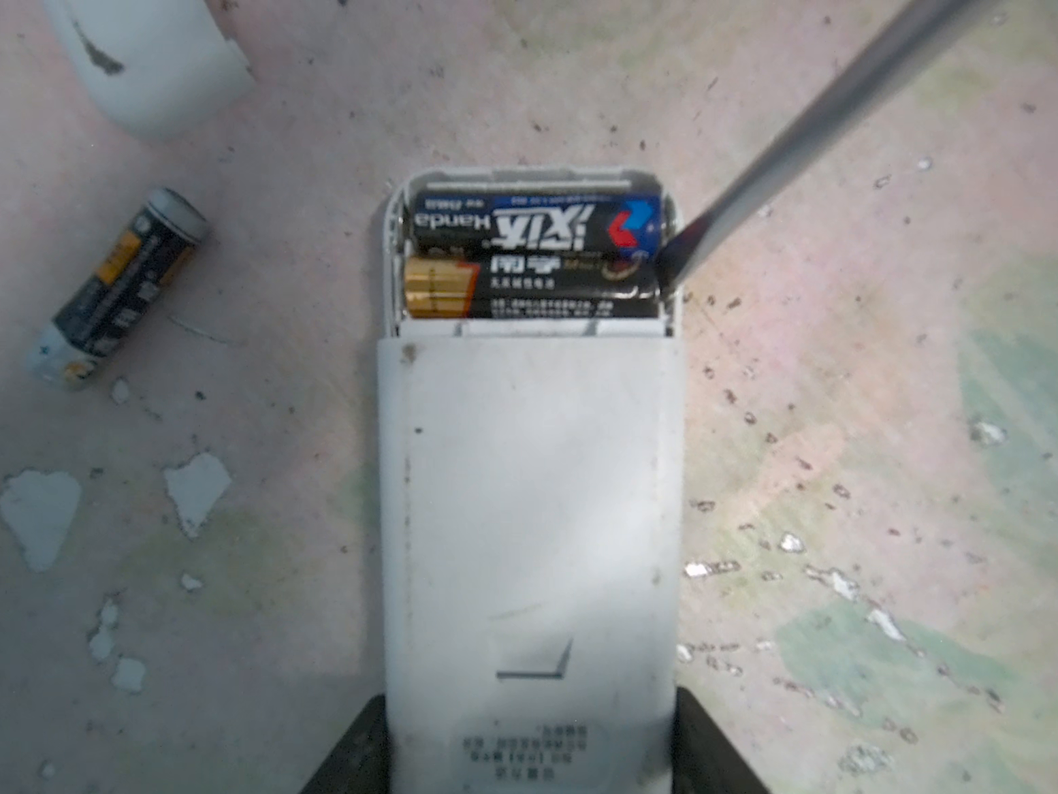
What's the overall length of the end battery at pixel (165, 231) in cm?
4.2 cm, roughly.
At what distance from the camera does the end battery at pixel (165, 231) appear in cm?
Estimated at 8.6 cm.
